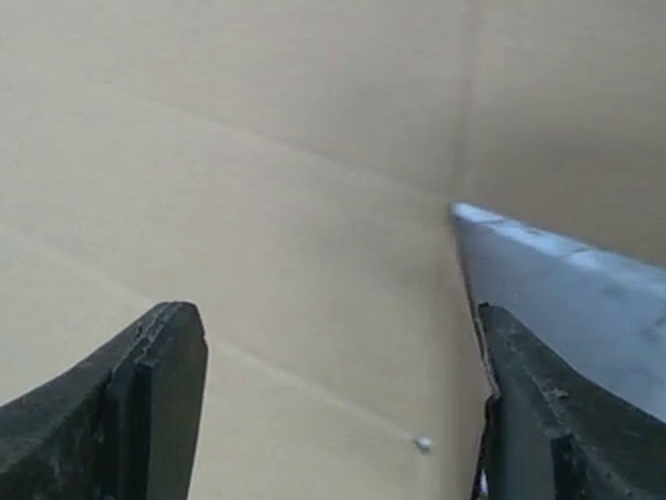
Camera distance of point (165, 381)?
Around 11.9 cm.
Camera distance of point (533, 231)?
Around 15.9 cm.
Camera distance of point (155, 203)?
Around 23.1 cm.
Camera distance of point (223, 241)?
Around 21.8 cm.
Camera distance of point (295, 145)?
Around 19.0 cm.
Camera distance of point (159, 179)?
Around 22.6 cm.
